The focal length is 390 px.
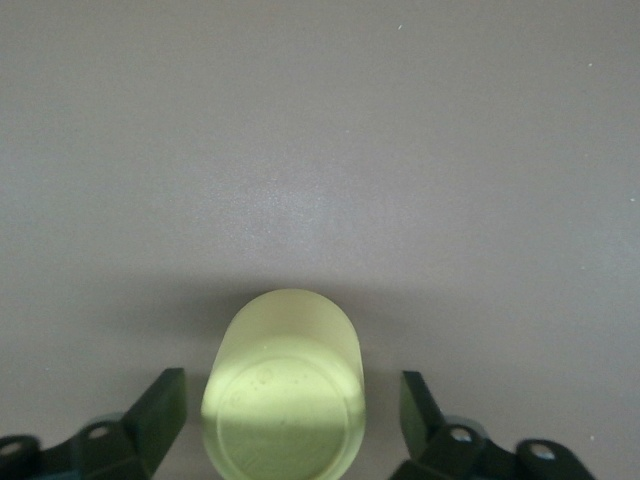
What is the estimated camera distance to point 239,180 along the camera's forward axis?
0.697 feet

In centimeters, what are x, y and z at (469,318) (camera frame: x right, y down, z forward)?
(8.2, 4.3, 21.6)

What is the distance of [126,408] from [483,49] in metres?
0.283

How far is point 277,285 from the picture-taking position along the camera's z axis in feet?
0.694

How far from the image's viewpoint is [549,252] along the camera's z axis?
8.67 inches

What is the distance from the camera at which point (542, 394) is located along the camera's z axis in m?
0.217

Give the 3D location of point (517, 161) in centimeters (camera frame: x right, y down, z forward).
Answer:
(11.2, -4.6, 22.1)

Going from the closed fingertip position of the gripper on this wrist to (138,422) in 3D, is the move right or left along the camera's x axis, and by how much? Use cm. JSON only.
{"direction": "left", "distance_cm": 4.4}

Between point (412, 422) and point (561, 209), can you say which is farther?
point (561, 209)

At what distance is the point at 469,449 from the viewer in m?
0.100

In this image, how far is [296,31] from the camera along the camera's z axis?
0.217 metres

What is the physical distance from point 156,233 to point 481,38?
0.215m

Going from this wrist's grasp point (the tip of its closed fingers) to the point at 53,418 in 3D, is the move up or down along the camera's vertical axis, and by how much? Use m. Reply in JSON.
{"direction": "down", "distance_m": 0.034}

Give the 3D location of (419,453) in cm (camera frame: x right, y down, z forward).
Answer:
(2.9, 6.3, 11.5)

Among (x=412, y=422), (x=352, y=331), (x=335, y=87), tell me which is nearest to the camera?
(x=412, y=422)

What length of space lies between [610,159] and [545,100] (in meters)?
0.052

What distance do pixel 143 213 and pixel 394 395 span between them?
16.9 centimetres

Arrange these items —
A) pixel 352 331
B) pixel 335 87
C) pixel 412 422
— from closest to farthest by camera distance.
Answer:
1. pixel 412 422
2. pixel 352 331
3. pixel 335 87

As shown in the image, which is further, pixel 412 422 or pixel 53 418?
pixel 53 418

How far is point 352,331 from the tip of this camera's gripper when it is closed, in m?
0.044

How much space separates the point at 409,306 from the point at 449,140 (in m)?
0.097

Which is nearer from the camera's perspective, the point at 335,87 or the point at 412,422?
the point at 412,422

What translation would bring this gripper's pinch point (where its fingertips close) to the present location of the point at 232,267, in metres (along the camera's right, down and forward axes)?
(-0.038, -0.046, 0.047)

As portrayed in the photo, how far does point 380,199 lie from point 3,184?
0.204 m

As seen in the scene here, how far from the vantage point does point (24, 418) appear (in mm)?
202

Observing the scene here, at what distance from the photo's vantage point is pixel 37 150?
207 mm

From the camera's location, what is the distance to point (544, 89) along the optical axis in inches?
8.82
